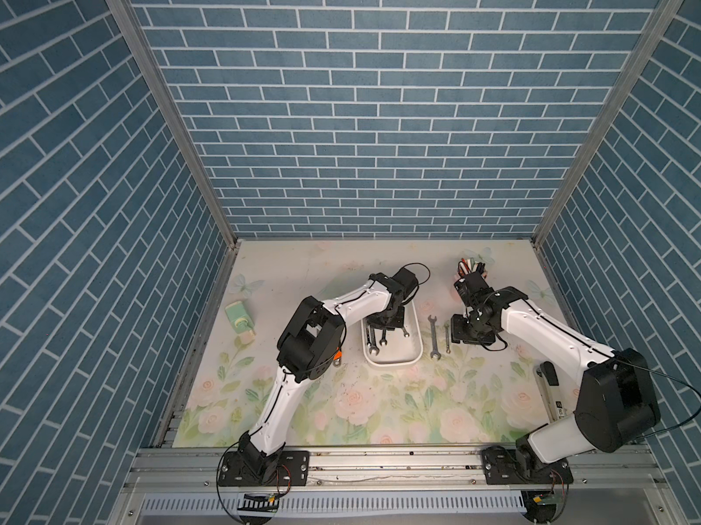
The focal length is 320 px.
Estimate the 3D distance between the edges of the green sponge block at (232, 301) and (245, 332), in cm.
9.8
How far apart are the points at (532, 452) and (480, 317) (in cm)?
28.9
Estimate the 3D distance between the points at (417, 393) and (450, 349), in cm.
16.4
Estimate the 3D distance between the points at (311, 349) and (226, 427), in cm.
44.4
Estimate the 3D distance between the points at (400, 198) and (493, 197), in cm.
32.3
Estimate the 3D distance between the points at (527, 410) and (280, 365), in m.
0.656
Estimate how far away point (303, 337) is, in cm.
59.2
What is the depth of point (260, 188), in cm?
109.5
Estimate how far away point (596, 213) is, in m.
0.958
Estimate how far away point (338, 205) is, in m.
1.150
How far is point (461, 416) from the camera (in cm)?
83.3
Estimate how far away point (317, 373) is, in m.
0.584
